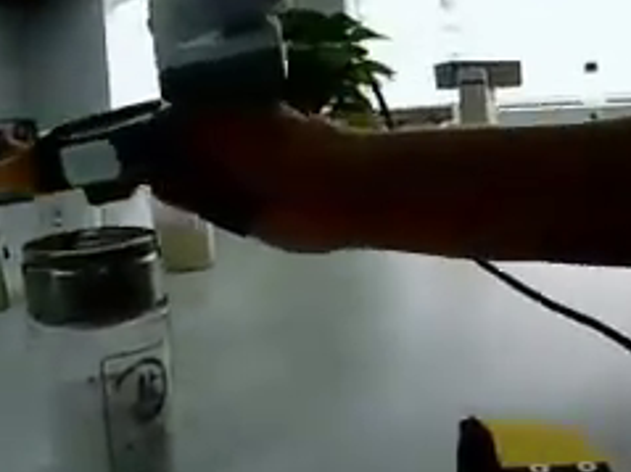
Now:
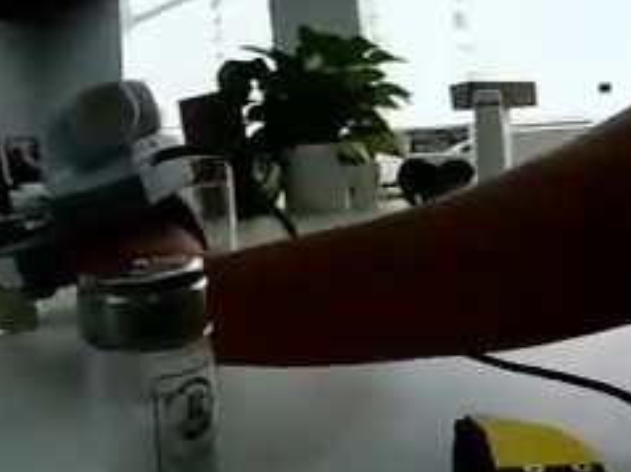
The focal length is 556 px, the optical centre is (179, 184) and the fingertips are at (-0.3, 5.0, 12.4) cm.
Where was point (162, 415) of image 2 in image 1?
[111, 397]
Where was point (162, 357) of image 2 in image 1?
[111, 334]
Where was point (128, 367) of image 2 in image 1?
[75, 345]
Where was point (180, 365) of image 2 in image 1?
[131, 343]
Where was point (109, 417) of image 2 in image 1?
[56, 399]
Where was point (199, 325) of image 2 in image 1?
[152, 300]
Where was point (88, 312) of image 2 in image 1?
[35, 286]
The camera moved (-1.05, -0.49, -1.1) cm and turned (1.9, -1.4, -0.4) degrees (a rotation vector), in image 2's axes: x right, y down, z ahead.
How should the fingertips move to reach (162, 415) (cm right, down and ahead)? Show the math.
In image 1: (111, 397)
Lens distortion: large, but it mostly cancels out here
Corrected for the turn = (111, 397) rotated by (-1.9, 1.4, 0.4) degrees = (122, 417)
Parallax in x = 122 − 162 = -40 px
Pixels from centre = 122 − 179 = -57 px
Depth = (focal length × move right − pixels from centre × move ahead) / parallax = (556 × (-1.05) − (-57) × (-1.1)) / (-40) = (-583.8 − 62.7) / (-40) = -646.5 / (-40) = 16.2 cm
Right of the camera ≈ -0.5 cm
Down from the camera ≈ 7.2 cm
Offset = (right, down, depth) − fingertips = (-0.5, 7.2, 16.2) − (-0.3, 5.0, 12.4) = (-0.2, 2.2, 3.8) cm
Would the fingertips close on that exact spot? no
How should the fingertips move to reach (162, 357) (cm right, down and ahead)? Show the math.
In image 1: (111, 334)
Lens distortion: small
Corrected for the turn = (111, 334) rotated by (-1.9, 1.4, 0.4) degrees = (123, 353)
Parallax in x = 123 − 162 = -39 px
Pixels from centre = 123 − 179 = -56 px
Depth = (focal length × move right − pixels from centre × move ahead) / parallax = (556 × (-1.05) − (-56) × (-1.1)) / (-39) = (-583.8 − 61.6) / (-39) = -645.4 / (-39) = 16.5 cm
Right of the camera = (x − centre x) × depth / focal length = (162 − 179) × 16.5 / 556 = -0.5 cm
Down from the camera = (y − centre y) × depth / focal length = (357 − 184) × 16.5 / 556 = 5.1 cm
Offset = (right, down, depth) − fingertips = (-0.5, 5.1, 16.5) − (-0.3, 5.0, 12.4) = (-0.2, 0.1, 4.1) cm
Would the fingertips close on that exact spot? no
